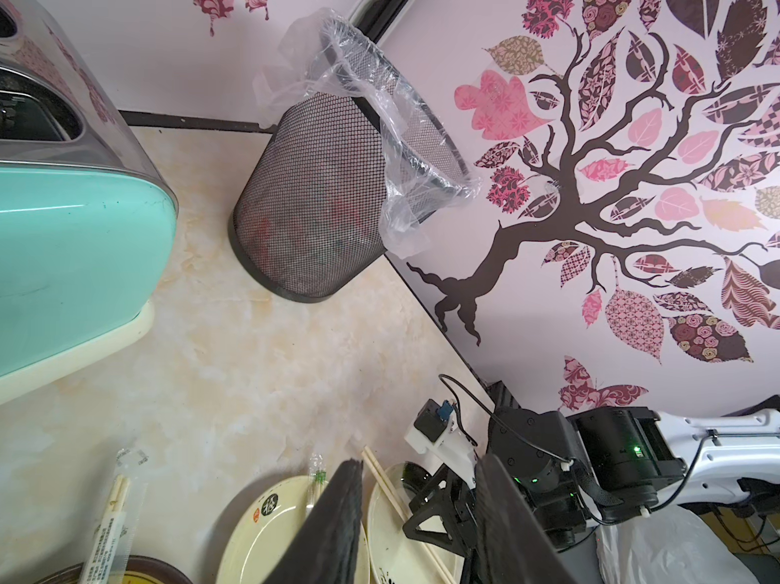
<question>Tell the distance of the fingers tips to the mint toaster at (53, 201). Reply in plain English.</question>
<answer>200 millimeters in a straight line.</answer>
